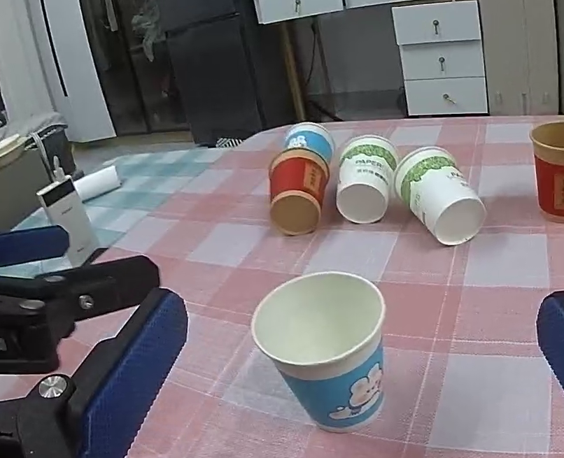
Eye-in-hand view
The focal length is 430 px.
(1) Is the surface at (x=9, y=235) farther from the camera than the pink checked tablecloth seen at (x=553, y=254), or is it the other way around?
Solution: The pink checked tablecloth seen at (x=553, y=254).
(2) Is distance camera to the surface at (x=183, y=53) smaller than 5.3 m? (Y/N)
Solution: Y.
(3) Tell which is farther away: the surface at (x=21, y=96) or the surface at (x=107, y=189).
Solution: The surface at (x=21, y=96).
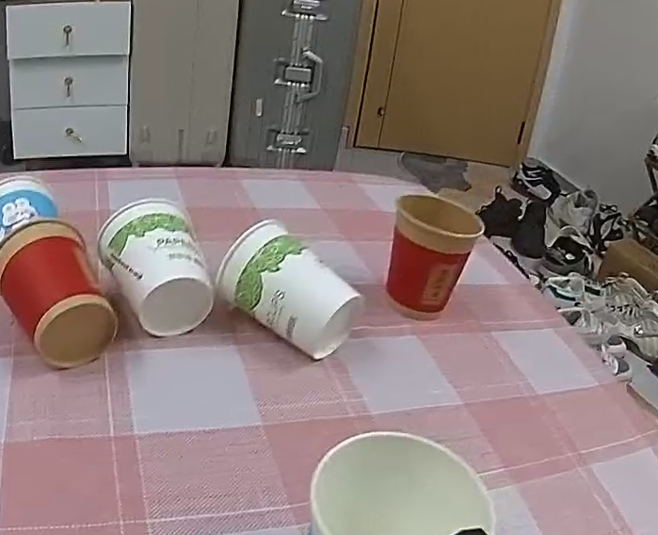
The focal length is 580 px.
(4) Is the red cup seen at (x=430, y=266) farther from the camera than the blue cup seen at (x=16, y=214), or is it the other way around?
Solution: The red cup.
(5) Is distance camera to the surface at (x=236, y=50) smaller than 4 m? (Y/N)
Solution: Y.
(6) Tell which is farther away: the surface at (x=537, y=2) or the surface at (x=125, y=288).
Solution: The surface at (x=537, y=2).
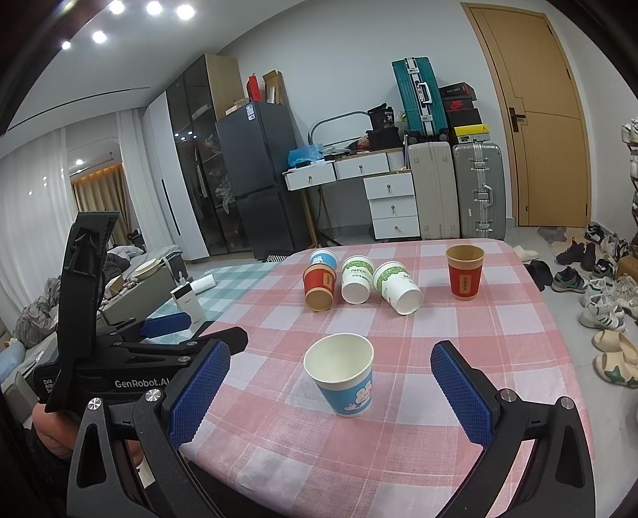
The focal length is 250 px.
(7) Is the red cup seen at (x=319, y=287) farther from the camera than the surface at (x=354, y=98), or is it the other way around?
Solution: The surface at (x=354, y=98).
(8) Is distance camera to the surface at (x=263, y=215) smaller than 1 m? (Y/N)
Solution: N.
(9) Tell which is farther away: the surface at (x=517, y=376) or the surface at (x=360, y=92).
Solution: The surface at (x=360, y=92).
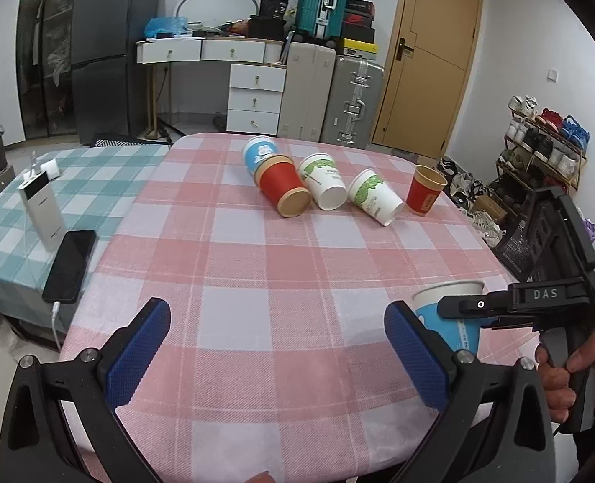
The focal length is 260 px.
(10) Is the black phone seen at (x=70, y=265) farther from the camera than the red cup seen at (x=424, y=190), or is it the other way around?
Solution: The red cup.
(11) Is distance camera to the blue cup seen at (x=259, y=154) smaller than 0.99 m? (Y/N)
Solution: Y.
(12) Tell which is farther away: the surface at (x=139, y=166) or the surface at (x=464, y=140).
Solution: The surface at (x=464, y=140).
